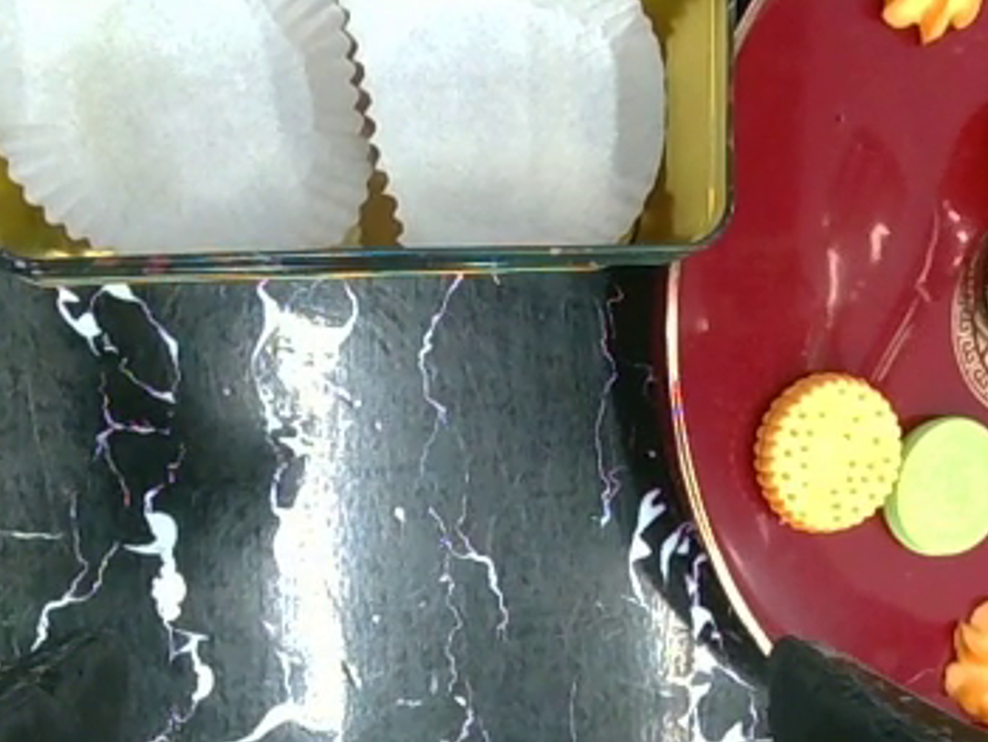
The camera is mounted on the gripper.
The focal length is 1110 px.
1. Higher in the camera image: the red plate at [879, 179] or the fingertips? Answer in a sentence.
The red plate at [879, 179] is higher in the camera image.
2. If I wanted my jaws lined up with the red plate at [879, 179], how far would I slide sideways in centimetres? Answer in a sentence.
The horizontal offset in the image from the tool tip to the red plate at [879, 179] is 12.6cm to the right.
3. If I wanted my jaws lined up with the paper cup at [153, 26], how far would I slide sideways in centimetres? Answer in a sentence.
The horizontal offset in the image from the tool tip to the paper cup at [153, 26] is 7.2cm to the left.
